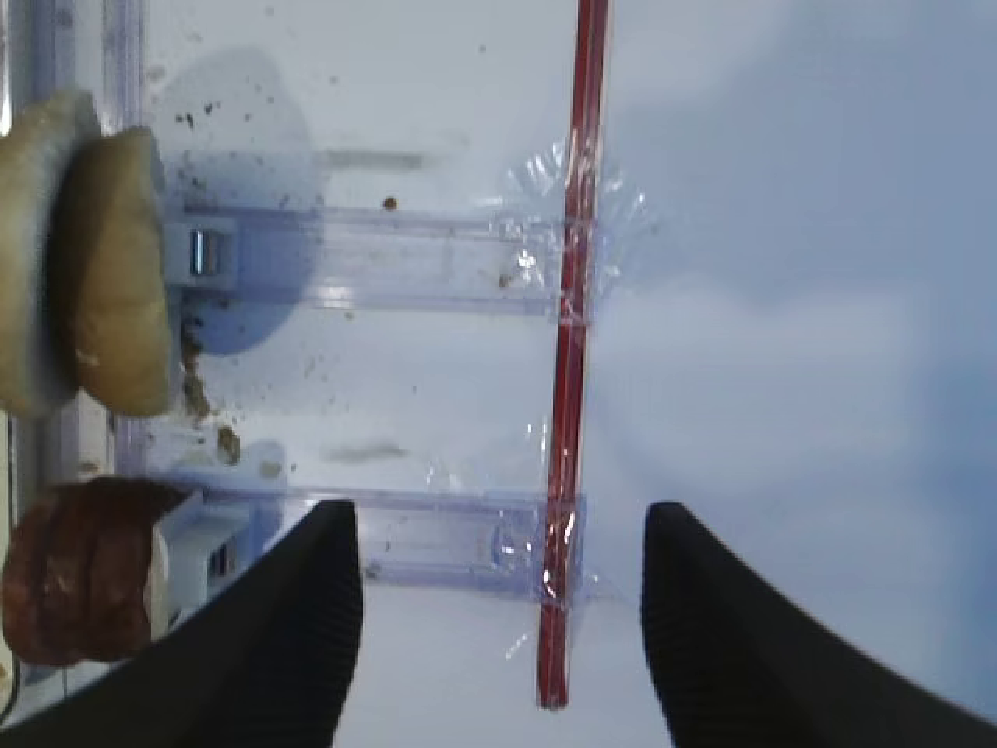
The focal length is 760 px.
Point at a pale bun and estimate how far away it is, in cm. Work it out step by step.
Pixel: (109, 222)
Opposite edges: (103, 139), (120, 413)
Apparent span = sqrt((120 - 103)**2 + (413 - 139)**2) = 275 px
True span ~ 7.5 cm
Distance = focal length * true span / apparent span = 760 * 7.5 / 275 = 20.7 cm
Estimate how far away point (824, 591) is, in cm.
28.7
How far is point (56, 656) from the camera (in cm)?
24.4
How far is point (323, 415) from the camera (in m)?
0.287
